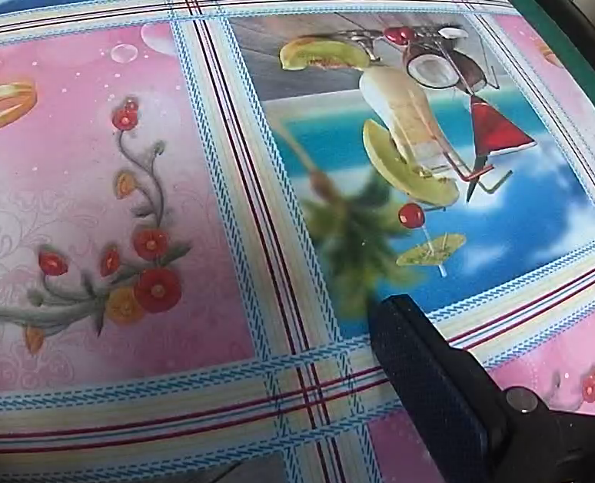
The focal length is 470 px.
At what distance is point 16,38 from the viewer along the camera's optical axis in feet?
0.47

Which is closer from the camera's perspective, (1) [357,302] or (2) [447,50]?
(1) [357,302]

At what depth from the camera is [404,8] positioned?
19.9 cm

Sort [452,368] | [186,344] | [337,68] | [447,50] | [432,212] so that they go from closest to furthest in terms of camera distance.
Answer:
1. [452,368]
2. [186,344]
3. [432,212]
4. [337,68]
5. [447,50]

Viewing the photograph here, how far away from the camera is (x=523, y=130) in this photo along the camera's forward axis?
0.18m

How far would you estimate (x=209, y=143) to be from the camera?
0.460 feet

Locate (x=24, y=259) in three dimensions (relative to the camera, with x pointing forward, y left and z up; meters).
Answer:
(0.110, 0.070, -0.007)

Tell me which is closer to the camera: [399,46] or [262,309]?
[262,309]

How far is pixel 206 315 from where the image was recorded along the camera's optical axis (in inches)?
4.58

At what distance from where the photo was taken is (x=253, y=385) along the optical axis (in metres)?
0.11

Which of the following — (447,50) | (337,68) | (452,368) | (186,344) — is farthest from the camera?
(447,50)

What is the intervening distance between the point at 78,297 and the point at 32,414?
0.03 metres

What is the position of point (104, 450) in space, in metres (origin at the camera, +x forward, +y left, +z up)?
(0.095, 0.040, -0.050)

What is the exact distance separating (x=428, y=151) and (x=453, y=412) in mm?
98

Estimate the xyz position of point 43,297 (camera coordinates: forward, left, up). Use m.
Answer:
(0.107, 0.063, -0.016)

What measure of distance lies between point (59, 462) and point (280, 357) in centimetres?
5.8

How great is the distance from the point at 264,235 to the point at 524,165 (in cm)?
10.8

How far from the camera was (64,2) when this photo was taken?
15.6cm

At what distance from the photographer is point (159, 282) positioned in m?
0.12

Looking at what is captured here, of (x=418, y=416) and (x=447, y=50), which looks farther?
(x=447, y=50)

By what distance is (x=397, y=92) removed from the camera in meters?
0.17

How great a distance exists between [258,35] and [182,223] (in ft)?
0.28
